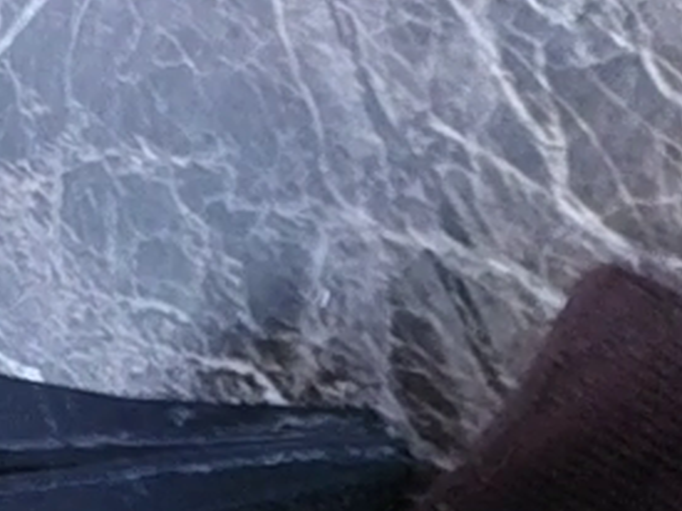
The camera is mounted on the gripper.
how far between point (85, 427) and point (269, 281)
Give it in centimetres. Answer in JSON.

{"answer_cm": 4.6}

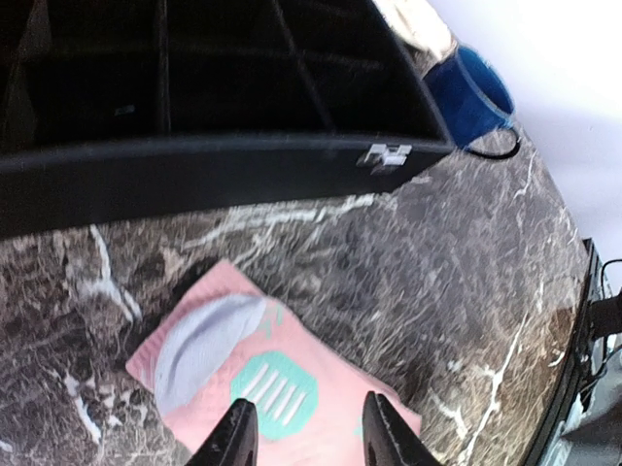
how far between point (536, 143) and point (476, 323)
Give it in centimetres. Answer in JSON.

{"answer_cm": 48.4}

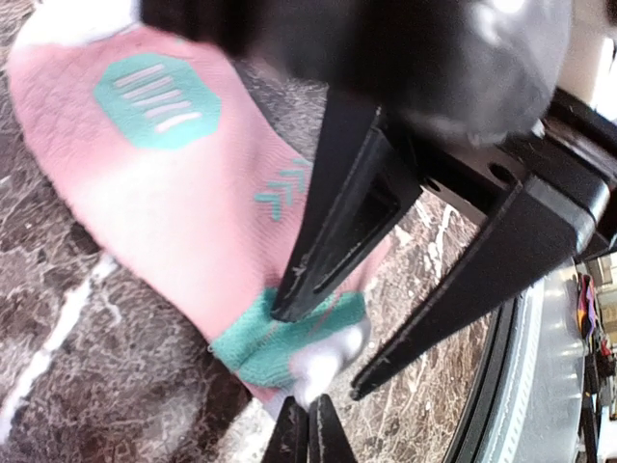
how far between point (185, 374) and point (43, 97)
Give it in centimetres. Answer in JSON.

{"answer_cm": 11.7}

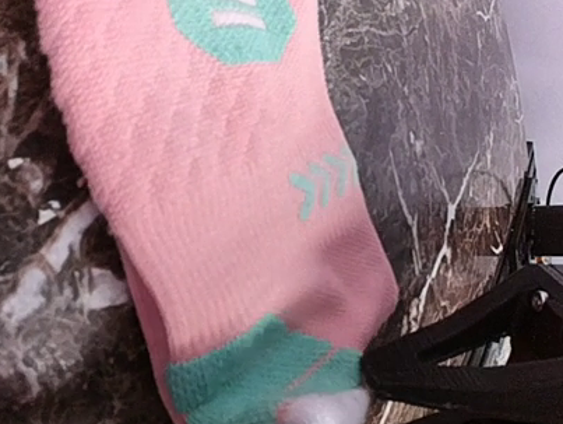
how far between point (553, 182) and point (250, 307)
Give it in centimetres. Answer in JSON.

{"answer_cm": 73.6}

